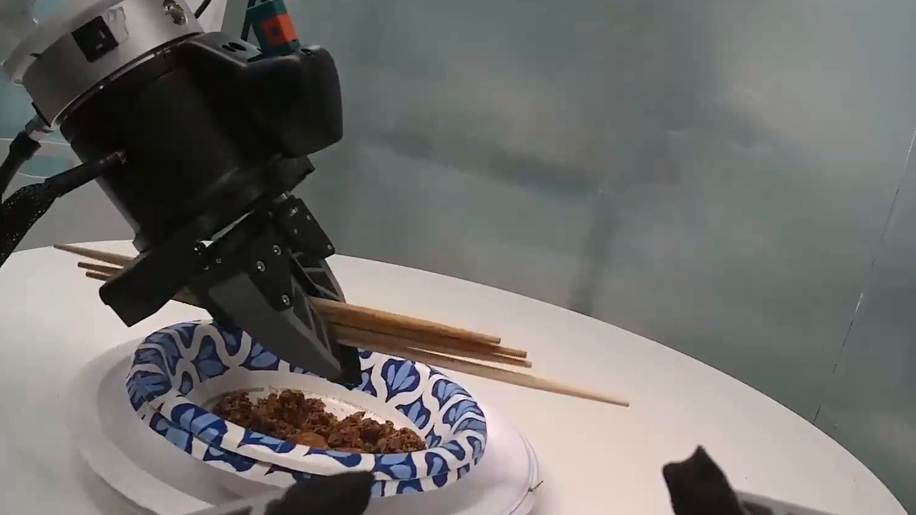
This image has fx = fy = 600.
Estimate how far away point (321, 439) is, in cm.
30.9
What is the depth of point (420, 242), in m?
1.176
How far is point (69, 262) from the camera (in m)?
0.555
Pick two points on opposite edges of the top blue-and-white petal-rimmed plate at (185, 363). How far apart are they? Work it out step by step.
True size ≈ 16.5 cm
Edge pixels: (126, 382), (485, 448)
Size in the image = √((485 - 126)² + (448 - 382)²) = 365 px
